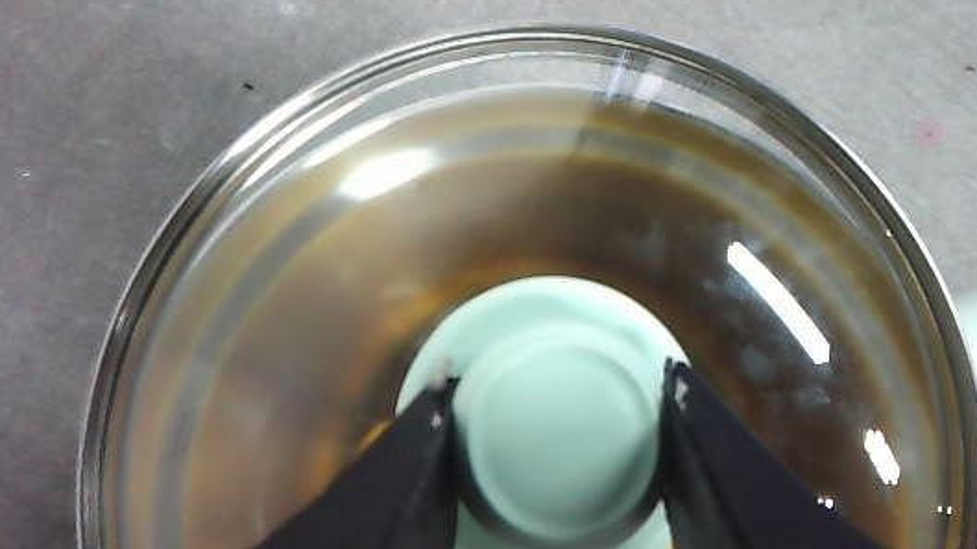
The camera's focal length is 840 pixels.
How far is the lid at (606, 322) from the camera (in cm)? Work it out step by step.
Actual span ≈ 15.7 cm
Edges: (110, 336), (951, 313)
Span in the image = √((951 - 110)² + (336 - 313)²) = 841 px
Depth = focal length · actual span / span in the image = 840 · 15.7 / 841 = 15.7 cm
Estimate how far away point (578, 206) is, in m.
0.170
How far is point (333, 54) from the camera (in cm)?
33.9
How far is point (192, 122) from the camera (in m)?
0.326
